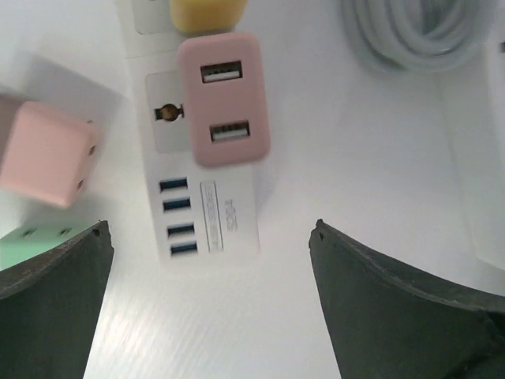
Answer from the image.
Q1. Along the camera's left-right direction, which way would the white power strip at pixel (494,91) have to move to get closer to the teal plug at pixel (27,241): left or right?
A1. left

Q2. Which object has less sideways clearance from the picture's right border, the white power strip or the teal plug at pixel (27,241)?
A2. the white power strip

